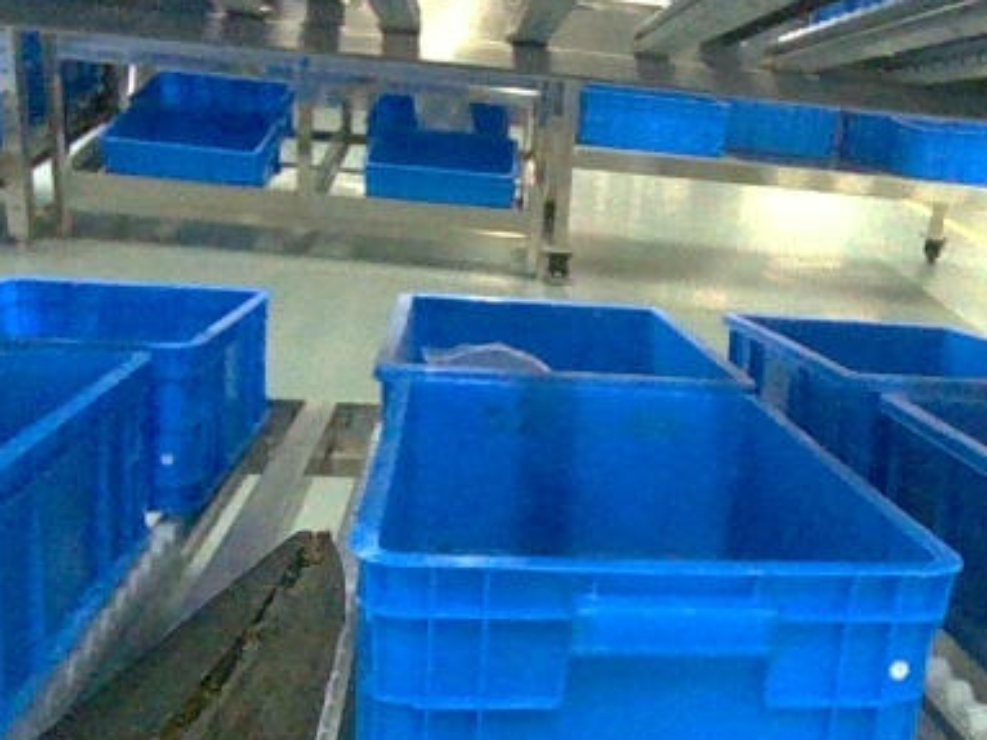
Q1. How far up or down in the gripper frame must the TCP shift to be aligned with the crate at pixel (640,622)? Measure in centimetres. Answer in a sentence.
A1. Relative to where the jaws point in the wrist view, the crate at pixel (640,622) is 28.7cm down.

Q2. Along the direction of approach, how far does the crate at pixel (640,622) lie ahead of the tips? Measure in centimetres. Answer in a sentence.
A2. Ignoring sideways offset, the crate at pixel (640,622) is ahead of the fingertips along the approach axis by 30.3cm.

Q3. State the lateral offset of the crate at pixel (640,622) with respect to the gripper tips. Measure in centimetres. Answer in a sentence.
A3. Laterally, the crate at pixel (640,622) lies away from the gripper tips by 1.1cm to the left.

